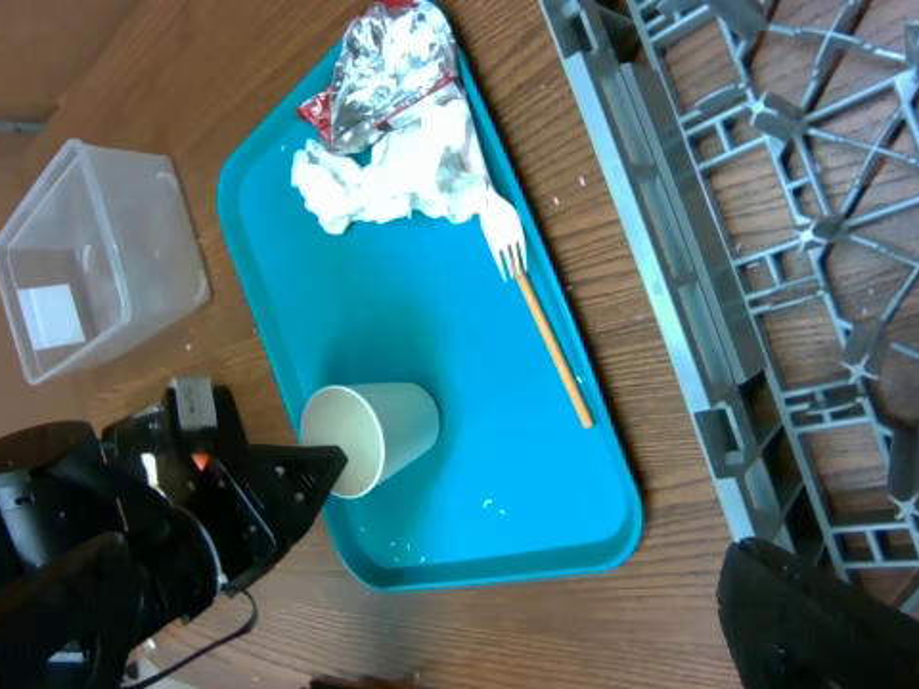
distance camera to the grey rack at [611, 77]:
28.1 centimeters
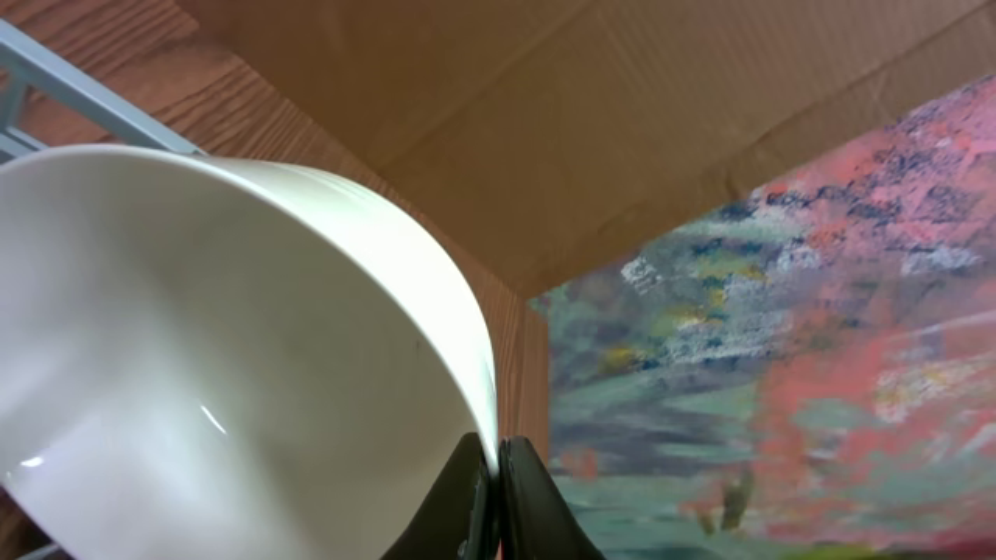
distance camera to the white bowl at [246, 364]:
14.0 centimeters
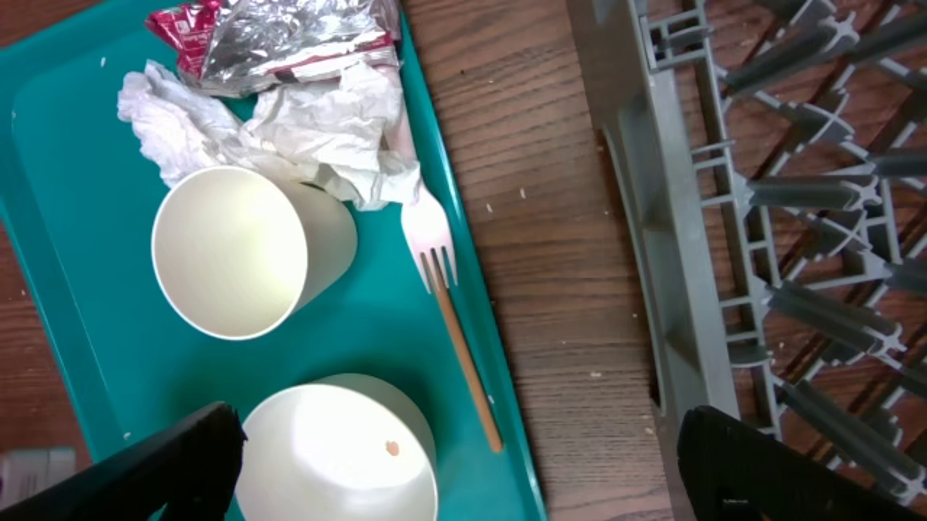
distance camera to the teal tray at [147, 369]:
32.2 centimeters
